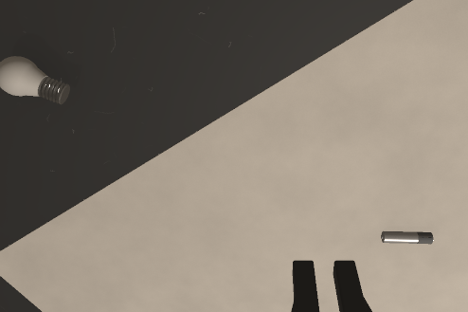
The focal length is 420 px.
Gripper needs to face the bulb. What's the shift across and up/down? No need to be exact. Don't use digits. One hundred ninety-six millimetres to the left; two millimetres up.
Is the bulb still farther away than 110 millimetres along the line the tool tip is pointing? (yes/no) Yes.
Is the battery to the gripper's left or to its right? Right.
How far past the fingertips, in the pointing direction, is the battery? No need to be exact. Don't use digits. One hundred ninety millimetres.
How much more forward travel do the fingers need to be level with the spot at pixel [388, 204]? No need to be exact. Don't use digits. Two hundred millimetres.
